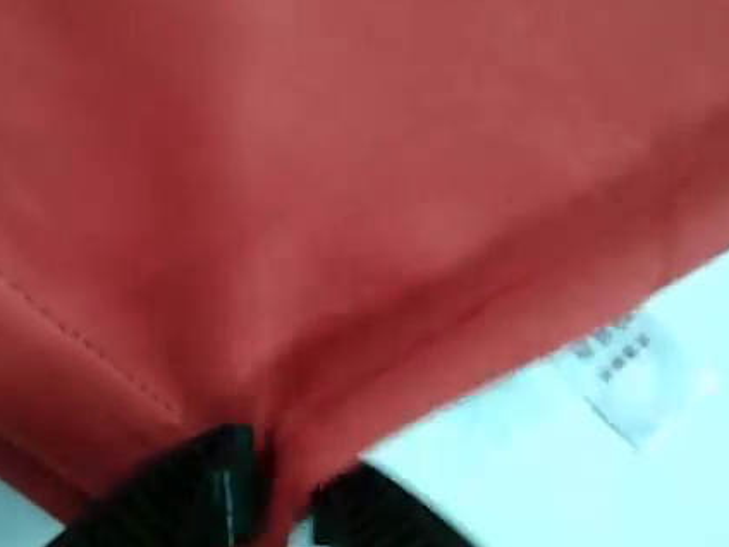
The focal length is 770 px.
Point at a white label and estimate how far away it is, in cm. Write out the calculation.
Pixel: (628, 367)
Edge pixels: (592, 407), (669, 334)
Apparent size = sqrt((669 - 592)^2 + (407 - 334)^2) = 106 px
Real size: about 1.8 cm
Depth = focal length * real size / apparent size = 770 * 1.8 / 106 = 13.1 cm
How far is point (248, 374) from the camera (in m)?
0.12
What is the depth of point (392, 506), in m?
0.11
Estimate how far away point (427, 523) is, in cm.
10.8
